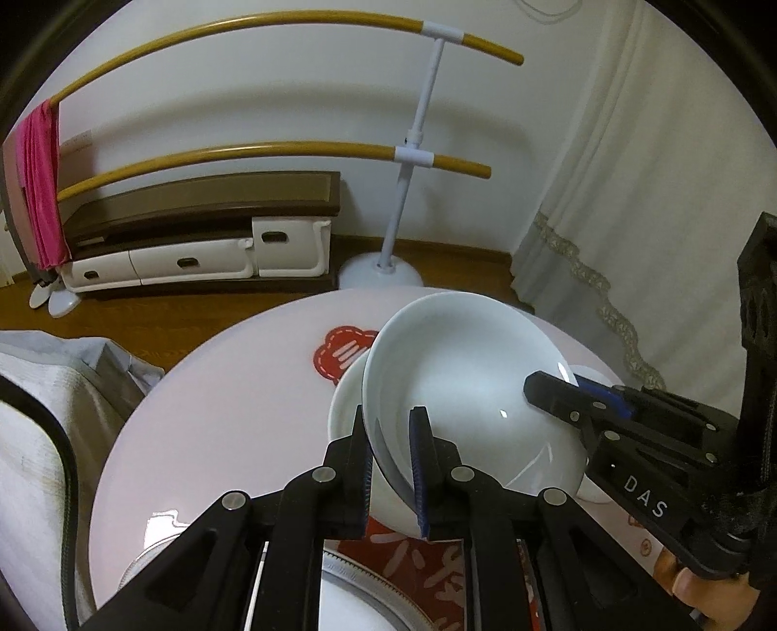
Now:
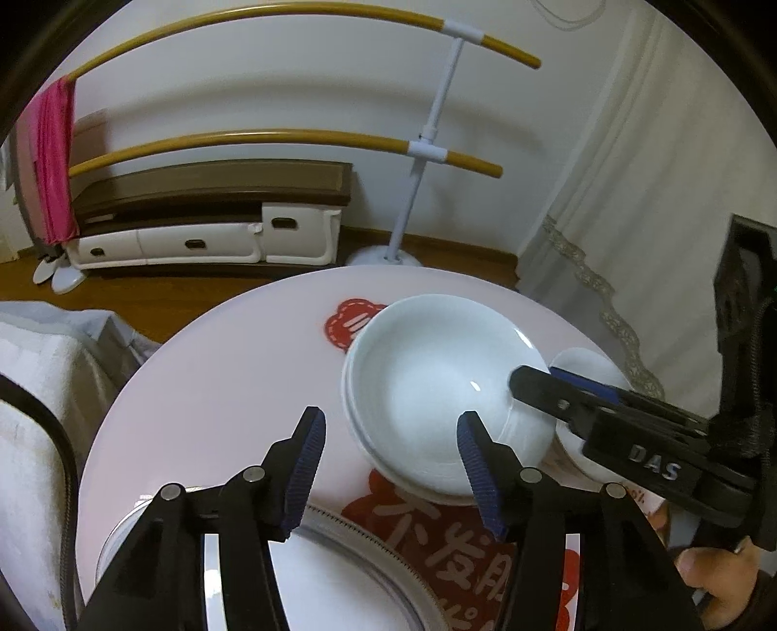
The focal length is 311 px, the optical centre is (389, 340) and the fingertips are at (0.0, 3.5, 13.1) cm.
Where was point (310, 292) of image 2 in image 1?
[298, 323]
